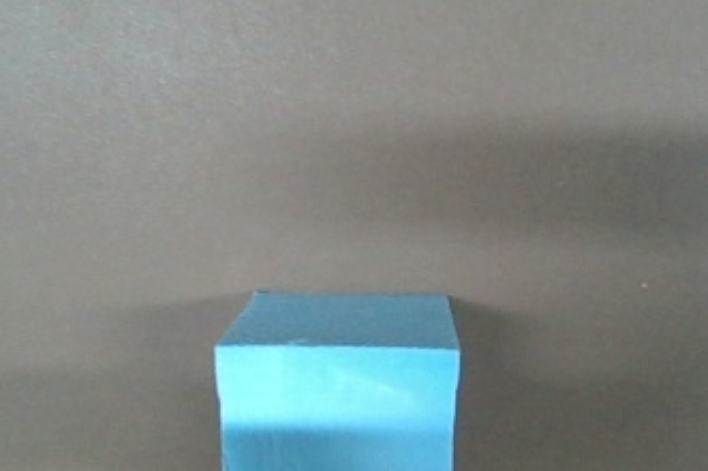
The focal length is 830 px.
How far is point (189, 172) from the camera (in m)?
0.248
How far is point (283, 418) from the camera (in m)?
0.202
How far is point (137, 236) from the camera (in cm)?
25.1
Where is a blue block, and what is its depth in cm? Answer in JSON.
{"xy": [334, 382], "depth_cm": 20.1}
